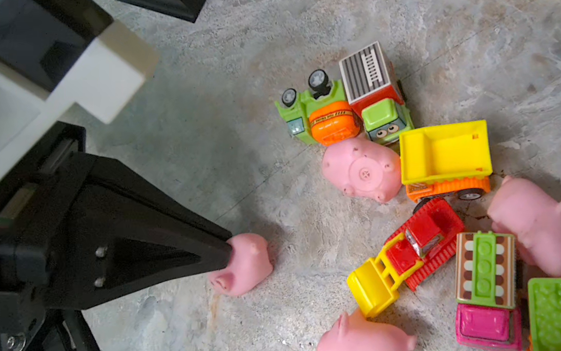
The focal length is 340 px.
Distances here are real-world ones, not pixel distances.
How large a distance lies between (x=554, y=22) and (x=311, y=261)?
0.186m

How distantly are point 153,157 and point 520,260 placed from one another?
29.1cm

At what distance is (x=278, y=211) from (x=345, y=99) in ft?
0.271

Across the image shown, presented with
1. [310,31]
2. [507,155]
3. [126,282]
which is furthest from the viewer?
[310,31]

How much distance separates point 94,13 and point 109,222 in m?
0.088

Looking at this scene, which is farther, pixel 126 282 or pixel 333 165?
pixel 126 282

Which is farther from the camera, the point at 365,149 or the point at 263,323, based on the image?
the point at 263,323

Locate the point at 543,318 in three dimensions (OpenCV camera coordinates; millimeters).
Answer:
(103, 53, 112)

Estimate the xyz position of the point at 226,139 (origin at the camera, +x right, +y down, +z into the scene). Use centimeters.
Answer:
(-3.7, -2.5, 28.6)

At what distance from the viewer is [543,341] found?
0.362 ft

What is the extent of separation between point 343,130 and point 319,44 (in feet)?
0.276

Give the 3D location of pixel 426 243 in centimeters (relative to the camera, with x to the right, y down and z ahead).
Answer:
(6.7, 2.9, 14.5)

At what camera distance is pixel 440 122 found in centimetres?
18.6

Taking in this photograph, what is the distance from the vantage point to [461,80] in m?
0.185

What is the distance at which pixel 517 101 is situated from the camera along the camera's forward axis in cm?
16.3

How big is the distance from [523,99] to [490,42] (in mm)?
39

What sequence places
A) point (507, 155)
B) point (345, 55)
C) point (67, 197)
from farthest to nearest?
point (345, 55), point (67, 197), point (507, 155)

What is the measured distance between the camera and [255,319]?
225 mm

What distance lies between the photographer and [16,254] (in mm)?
170

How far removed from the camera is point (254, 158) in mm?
263

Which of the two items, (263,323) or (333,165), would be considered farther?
(263,323)

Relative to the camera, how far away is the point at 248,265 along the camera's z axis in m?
0.220

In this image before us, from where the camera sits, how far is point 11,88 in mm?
159
